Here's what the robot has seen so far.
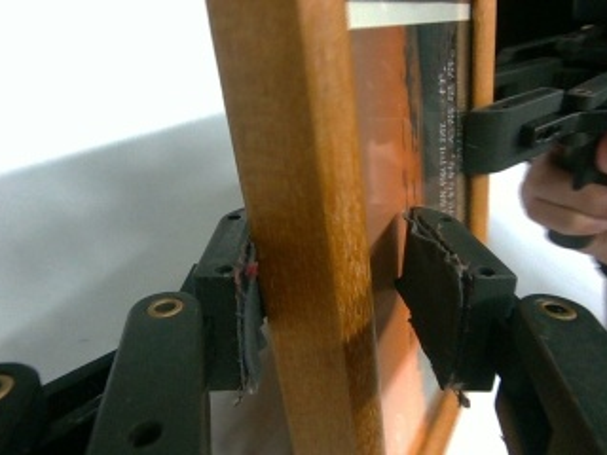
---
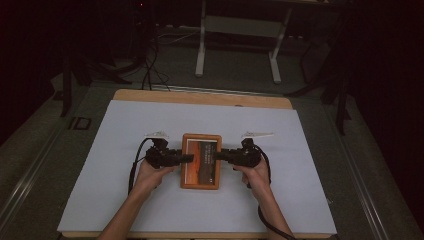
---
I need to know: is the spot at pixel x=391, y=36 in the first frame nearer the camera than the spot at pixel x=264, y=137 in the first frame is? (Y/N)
N
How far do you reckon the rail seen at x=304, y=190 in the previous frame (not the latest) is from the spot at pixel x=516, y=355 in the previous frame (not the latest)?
About 46 millimetres
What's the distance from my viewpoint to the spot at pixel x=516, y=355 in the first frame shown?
About 71 millimetres
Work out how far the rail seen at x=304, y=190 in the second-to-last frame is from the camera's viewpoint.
About 73 millimetres
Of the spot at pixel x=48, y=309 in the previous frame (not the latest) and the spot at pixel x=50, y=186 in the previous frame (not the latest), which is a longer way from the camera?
The spot at pixel x=50, y=186 in the previous frame (not the latest)
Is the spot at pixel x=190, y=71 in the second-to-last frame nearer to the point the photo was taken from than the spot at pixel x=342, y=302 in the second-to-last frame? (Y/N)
N
